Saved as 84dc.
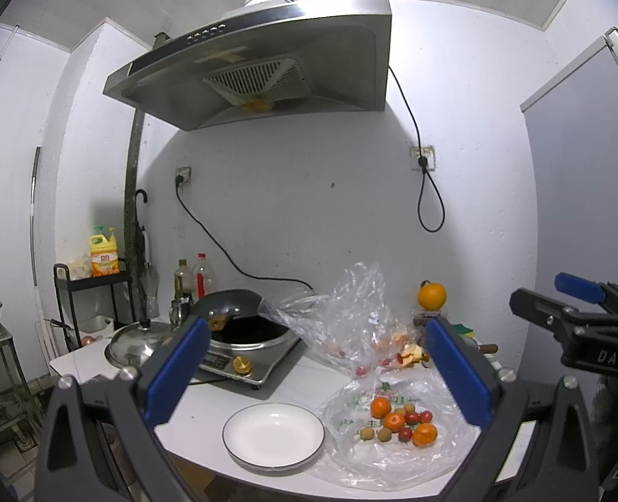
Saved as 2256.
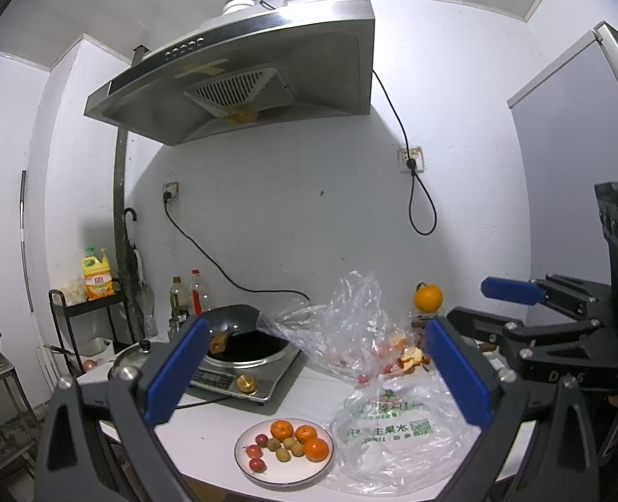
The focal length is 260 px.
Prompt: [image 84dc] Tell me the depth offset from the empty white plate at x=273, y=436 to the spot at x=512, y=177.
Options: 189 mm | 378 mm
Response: 378 mm

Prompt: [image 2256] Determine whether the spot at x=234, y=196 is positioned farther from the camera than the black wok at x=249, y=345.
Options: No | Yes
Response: Yes

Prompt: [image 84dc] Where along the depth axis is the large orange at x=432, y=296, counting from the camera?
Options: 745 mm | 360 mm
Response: 745 mm

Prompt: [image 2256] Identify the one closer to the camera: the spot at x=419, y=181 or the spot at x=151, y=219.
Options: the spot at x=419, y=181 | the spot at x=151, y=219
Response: the spot at x=419, y=181

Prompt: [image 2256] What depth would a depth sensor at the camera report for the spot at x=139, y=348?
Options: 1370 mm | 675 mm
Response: 675 mm

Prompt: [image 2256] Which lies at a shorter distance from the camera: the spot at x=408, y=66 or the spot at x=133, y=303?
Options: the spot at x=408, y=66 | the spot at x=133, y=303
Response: the spot at x=408, y=66

